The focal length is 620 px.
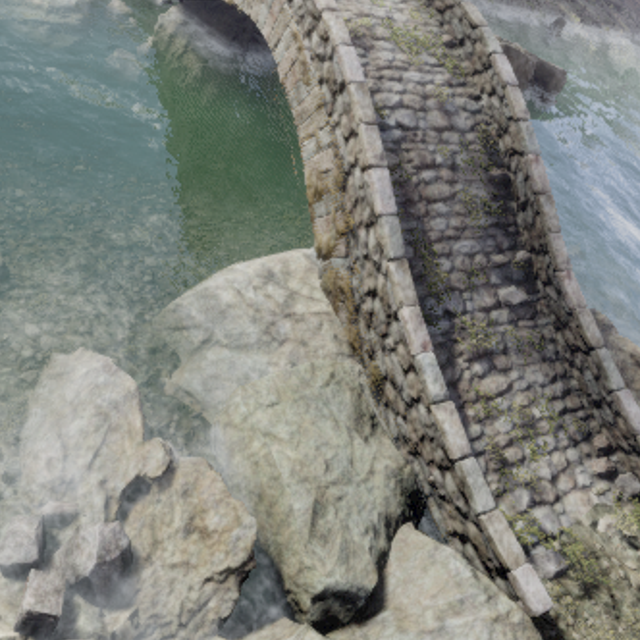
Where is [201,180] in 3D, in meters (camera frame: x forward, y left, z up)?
(13.34, 2.67, 3.16)

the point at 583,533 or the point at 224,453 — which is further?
the point at 583,533

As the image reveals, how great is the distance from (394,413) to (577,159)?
17.9 meters

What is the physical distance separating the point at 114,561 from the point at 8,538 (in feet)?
3.78

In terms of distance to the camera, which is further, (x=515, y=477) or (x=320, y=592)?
(x=515, y=477)

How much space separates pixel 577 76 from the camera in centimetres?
2884

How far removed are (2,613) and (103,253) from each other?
614cm

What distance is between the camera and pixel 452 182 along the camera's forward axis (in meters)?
11.0

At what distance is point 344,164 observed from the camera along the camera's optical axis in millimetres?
9792

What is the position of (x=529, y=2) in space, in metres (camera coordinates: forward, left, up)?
(29.89, -10.41, 15.92)

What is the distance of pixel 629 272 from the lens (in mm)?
19106

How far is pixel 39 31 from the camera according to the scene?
45.3 feet

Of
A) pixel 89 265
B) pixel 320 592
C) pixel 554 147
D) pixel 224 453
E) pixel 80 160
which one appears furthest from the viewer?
pixel 554 147

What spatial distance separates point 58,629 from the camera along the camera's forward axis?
6.50 meters

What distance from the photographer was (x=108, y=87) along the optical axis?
13926 millimetres

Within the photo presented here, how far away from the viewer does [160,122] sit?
14.0 meters

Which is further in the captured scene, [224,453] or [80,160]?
[80,160]

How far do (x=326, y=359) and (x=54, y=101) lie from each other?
869 centimetres

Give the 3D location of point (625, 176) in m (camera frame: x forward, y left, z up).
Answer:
(24.66, -11.89, 5.77)

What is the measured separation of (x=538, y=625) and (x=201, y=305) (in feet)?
20.9

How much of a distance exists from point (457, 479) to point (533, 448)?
2091 mm

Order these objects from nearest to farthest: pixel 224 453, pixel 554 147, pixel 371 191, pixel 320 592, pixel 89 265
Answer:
pixel 320 592
pixel 224 453
pixel 371 191
pixel 89 265
pixel 554 147

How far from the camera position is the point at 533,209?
11.5 m
